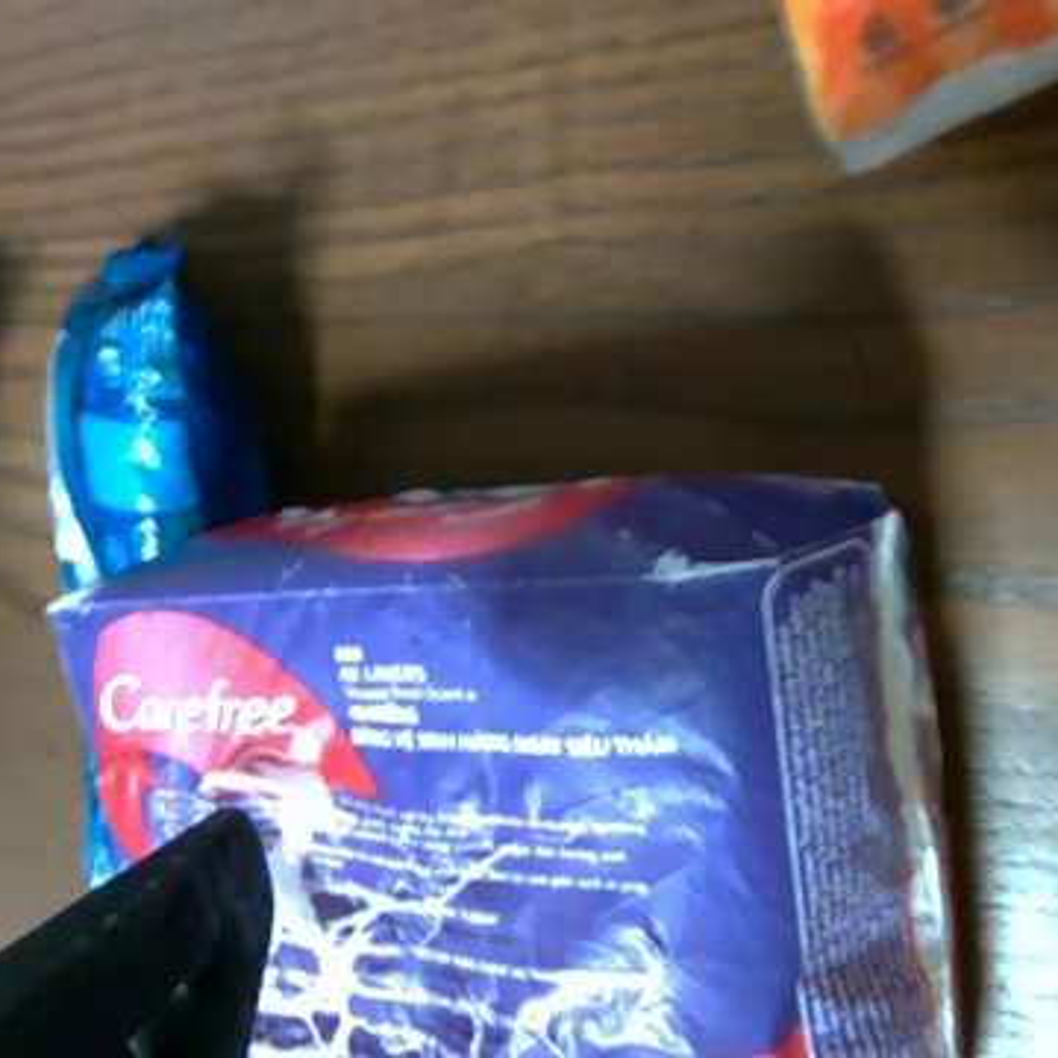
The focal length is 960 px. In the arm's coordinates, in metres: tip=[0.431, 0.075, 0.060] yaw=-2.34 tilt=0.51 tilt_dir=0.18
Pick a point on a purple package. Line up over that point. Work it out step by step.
Purple package: pixel (551, 703)
Going straight down, the gripper lands at: (713, 804)
Offset right in the picture ≈ -0.020 m
Offset up in the picture ≈ 0.010 m
Picture right, in the arm's axes = (cos(yaw), sin(yaw)) = (cos(-2.34), sin(-2.34)) = (-0.696, -0.718)
Picture up, in the arm's axes = (-sin(yaw), cos(yaw)) = (0.718, -0.696)
Move = offset right * picture right + offset up * picture up = -0.020 * (-0.696, -0.718) + 0.010 * (0.718, -0.696) = (0.021, 0.007) m
New position = tip + move = (0.431, 0.075) + (0.021, 0.007) = (0.452, 0.082) m
Length of the move = sqrt(0.021^2 + 0.007^2) = 0.022 m
Already lined up (within 0.02 m)? 0.022 >= 0.02, so no
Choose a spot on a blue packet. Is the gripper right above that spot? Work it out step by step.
Blue packet: pixel (160, 459)
Going straight down, the gripper lands at: (713, 804)
Offset right in the picture ≈ -0.115 m
Offset up in the picture ≈ 0.035 m
Picture right, in the arm's axes = (cos(yaw), sin(yaw)) = (cos(-2.34), sin(-2.34)) = (-0.696, -0.718)
Picture up, in the arm's axes = (-sin(yaw), cos(yaw)) = (0.718, -0.696)
Move = offset right * picture right + offset up * picture up = -0.115 * (-0.696, -0.718) + 0.035 * (0.718, -0.696) = (0.105, 0.058) m
New position = tip + move = (0.431, 0.075) + (0.105, 0.058) = (0.536, 0.133) m
Length of the move = sqrt(0.105^2 + 0.058^2) = 0.120 m
Lined up (within 0.02 m)? 0.120 >= 0.02, so no
